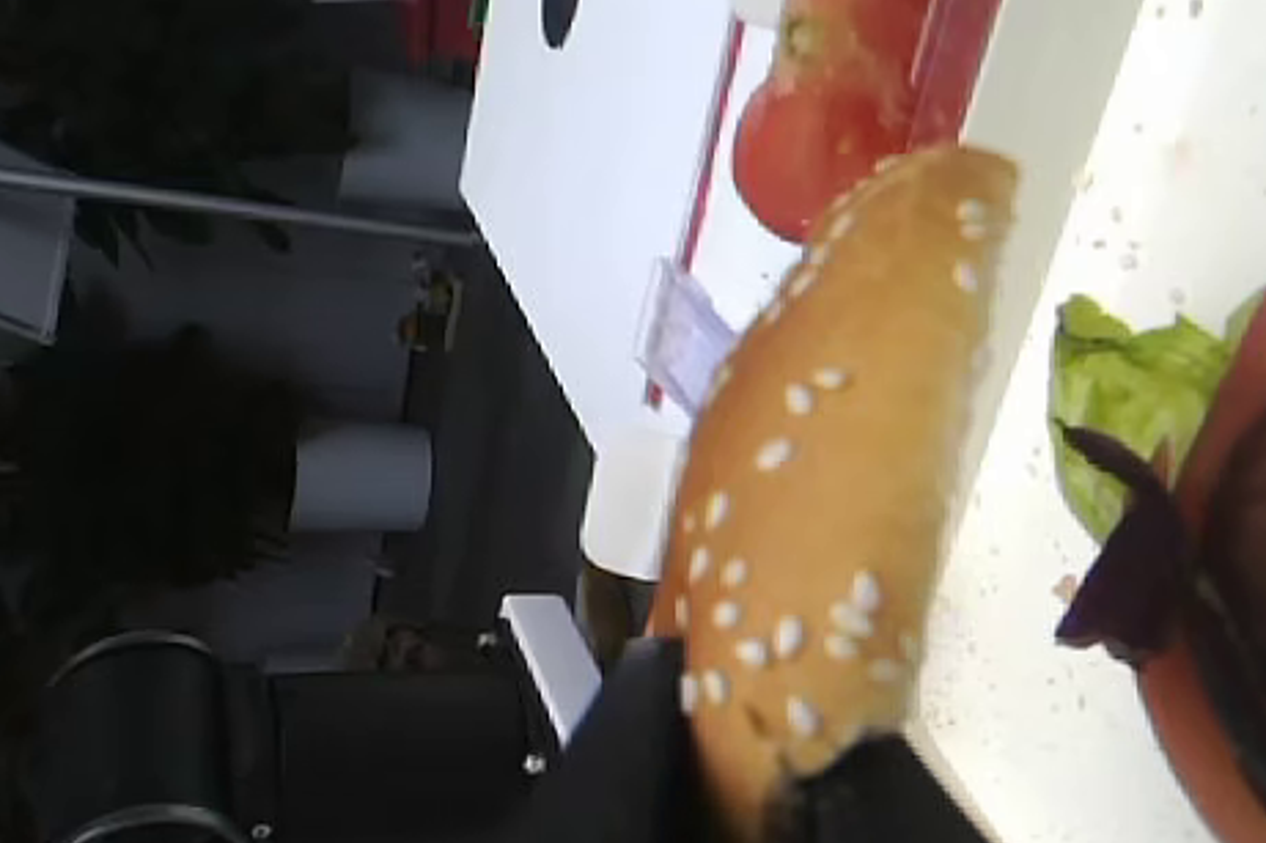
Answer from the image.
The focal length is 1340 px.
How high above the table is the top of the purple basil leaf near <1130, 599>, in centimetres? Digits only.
4.2
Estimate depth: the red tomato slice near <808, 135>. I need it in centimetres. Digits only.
27.2
